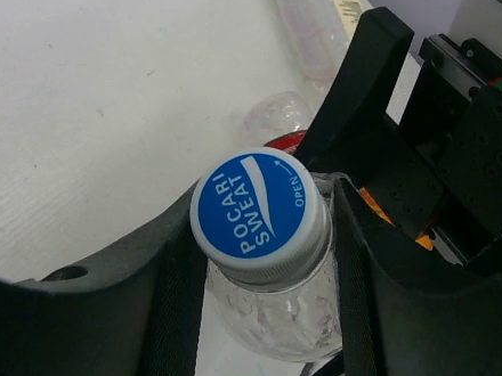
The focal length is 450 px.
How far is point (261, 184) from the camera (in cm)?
12.1
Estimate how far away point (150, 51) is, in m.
0.40
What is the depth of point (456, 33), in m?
0.17
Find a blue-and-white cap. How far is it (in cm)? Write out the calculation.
Pixel: (260, 223)
Endpoints: (228, 159), (292, 283)
Size in the image = sqrt((292 - 228)^2 + (283 - 159)^2) = 140 px
Physical size: about 3.8 cm
Distance from the camera = focal length * physical size / size in the image = 450 * 3.8 / 140 = 12.2 cm
